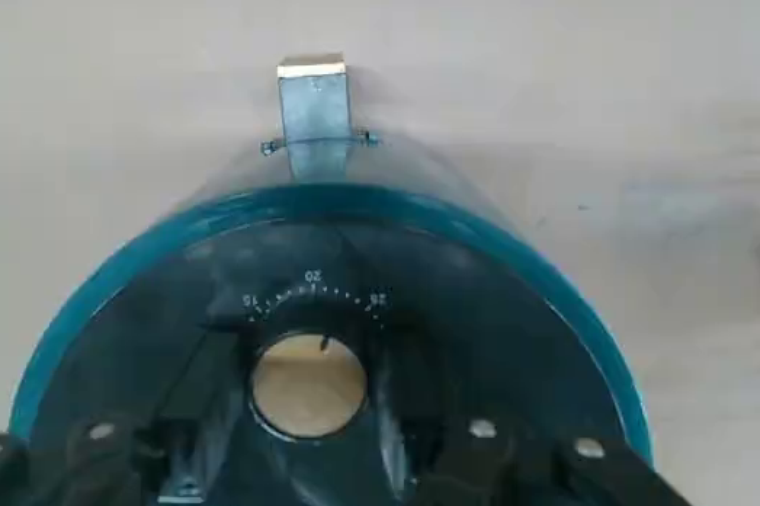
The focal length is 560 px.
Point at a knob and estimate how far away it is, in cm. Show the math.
Position in the image: (310, 386)
Edges: (252, 385), (366, 385)
Size in the image = 366 - 252 = 114 px
Actual size ≈ 3.1 cm
Depth = focal length × actual size / size in the image = 560 × 3.1 / 114 = 15.2 cm
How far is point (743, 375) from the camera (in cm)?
44.3
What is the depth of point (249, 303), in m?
0.17
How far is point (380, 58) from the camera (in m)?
0.41
